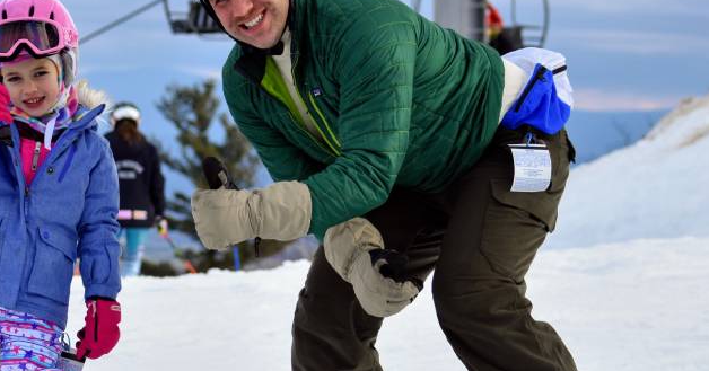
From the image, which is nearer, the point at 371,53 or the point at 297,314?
the point at 371,53

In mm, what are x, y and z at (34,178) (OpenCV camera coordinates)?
(-867, -19, 3679)

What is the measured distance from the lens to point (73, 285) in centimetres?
1028

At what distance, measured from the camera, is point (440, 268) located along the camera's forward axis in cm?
354

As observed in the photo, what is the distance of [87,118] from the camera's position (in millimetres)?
3773

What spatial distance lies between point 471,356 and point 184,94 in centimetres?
4372

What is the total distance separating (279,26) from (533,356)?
41.2 inches

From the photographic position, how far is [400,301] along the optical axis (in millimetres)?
3515

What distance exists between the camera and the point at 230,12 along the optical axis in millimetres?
3349

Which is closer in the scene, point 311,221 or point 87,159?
point 311,221

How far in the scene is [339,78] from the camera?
10.8ft

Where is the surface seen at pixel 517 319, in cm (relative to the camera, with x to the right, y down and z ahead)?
(41, 34, 348)

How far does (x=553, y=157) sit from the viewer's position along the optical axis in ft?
12.2

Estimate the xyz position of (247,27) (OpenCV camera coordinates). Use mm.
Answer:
(-261, -387, 3365)

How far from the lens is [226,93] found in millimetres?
3789

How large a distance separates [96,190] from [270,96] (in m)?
0.57

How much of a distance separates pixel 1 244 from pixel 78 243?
0.78 feet

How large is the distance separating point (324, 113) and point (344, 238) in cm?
36

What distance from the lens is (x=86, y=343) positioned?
3.62m

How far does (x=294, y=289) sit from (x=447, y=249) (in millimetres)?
5895
